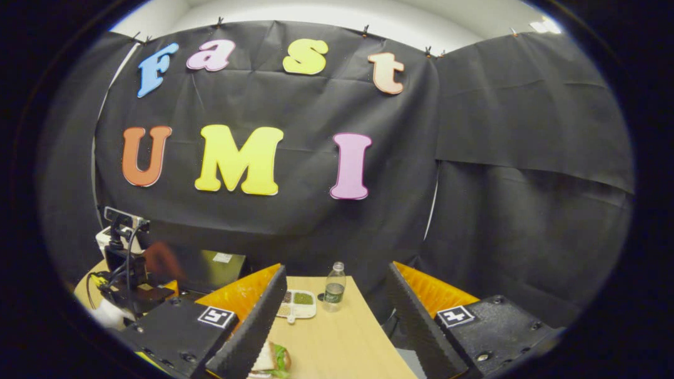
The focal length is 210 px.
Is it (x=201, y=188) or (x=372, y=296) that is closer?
(x=201, y=188)

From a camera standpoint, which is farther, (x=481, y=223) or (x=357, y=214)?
(x=357, y=214)

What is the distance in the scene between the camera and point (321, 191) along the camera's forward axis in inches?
31.77

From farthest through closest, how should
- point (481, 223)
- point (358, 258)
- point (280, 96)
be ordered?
point (358, 258)
point (280, 96)
point (481, 223)

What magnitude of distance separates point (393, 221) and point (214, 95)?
3.352 feet

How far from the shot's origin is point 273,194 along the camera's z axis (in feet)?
2.513

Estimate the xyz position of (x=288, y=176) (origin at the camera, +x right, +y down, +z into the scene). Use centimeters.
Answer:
(-19.1, -6.0, 77.4)

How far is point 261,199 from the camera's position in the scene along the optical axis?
754 millimetres

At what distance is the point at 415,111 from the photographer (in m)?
0.876

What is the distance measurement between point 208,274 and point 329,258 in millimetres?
537

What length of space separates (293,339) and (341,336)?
13.9 centimetres

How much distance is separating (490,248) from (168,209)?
1.299 m

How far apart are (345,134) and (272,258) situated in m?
0.664

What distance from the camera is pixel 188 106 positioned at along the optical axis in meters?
0.621

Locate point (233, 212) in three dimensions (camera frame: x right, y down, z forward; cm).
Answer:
(-41.1, 10.4, 72.8)

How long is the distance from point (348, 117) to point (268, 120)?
33.5 centimetres

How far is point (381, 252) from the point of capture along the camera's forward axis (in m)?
0.901

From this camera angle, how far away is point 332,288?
554 mm

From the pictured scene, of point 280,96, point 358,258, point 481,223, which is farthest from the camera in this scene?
point 358,258

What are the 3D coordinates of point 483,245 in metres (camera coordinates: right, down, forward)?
(0.561, 0.241, 0.594)

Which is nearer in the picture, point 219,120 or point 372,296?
point 219,120

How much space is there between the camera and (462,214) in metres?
0.728

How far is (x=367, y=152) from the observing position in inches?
32.72
